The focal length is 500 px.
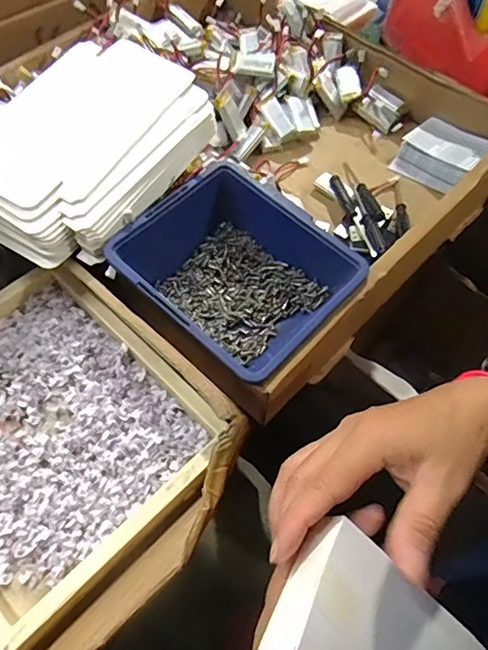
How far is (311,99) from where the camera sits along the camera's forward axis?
48.8cm

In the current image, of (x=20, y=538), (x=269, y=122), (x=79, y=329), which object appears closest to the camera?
(x=20, y=538)

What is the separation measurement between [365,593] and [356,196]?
311 mm

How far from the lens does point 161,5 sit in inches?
20.01

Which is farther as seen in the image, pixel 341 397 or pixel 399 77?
pixel 341 397

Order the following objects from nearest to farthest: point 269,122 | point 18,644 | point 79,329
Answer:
point 18,644 → point 79,329 → point 269,122

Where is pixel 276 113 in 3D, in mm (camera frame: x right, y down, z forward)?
(29, -193, 461)

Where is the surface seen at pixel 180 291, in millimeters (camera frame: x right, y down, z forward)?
(-48, -25, 375)

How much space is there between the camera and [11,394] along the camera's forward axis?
12.83 inches

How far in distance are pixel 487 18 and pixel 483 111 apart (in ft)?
0.278

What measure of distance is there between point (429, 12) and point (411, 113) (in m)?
0.095

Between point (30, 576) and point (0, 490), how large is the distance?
0.178 ft

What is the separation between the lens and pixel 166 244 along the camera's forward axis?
378mm

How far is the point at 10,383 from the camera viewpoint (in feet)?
1.083

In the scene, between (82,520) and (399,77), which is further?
(399,77)

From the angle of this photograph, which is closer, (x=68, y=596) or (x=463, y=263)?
(x=68, y=596)

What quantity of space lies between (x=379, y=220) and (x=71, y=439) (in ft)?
0.956

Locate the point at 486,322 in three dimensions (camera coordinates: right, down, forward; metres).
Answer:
(0.430, -0.003, 0.890)

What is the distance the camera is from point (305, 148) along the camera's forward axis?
47.9 cm

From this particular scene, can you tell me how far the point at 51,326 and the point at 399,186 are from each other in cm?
31.8

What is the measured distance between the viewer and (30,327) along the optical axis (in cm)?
34.7

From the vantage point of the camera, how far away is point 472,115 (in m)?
0.457

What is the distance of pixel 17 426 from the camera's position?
32.1cm
